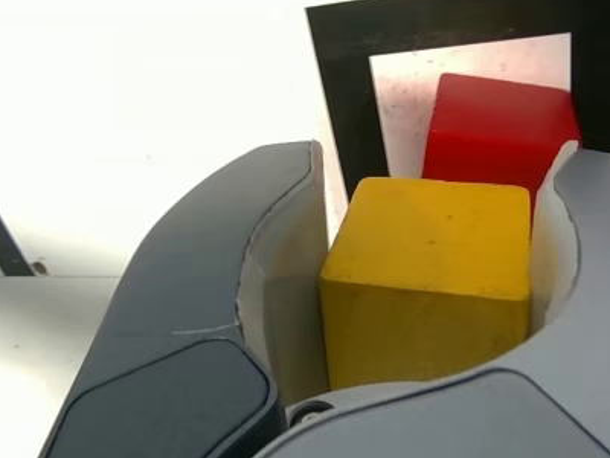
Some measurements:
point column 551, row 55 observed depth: 17.5cm
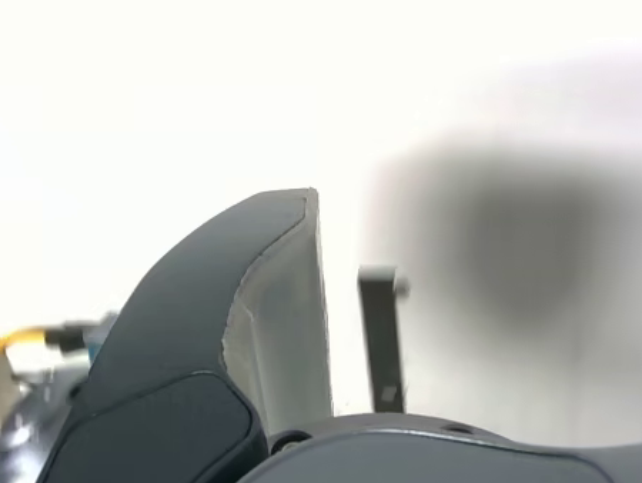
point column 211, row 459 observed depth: 6.4cm
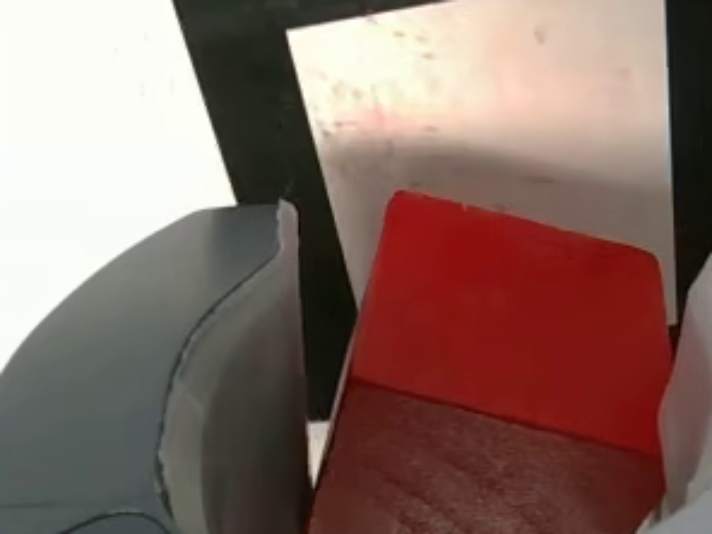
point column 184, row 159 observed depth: 17.8cm
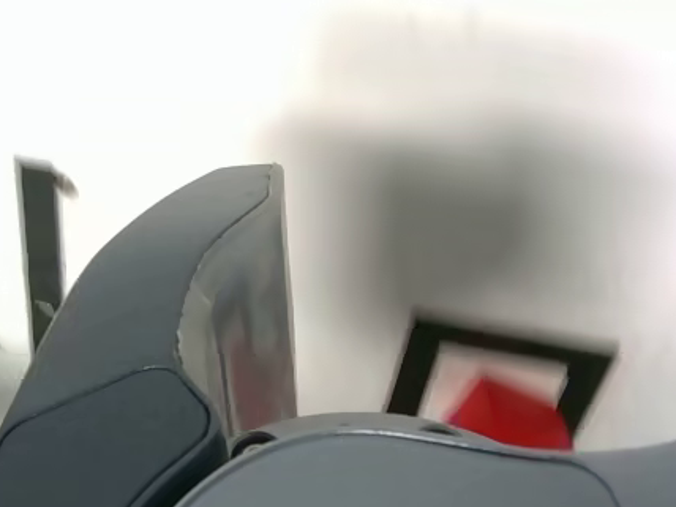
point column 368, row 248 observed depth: 28.1cm
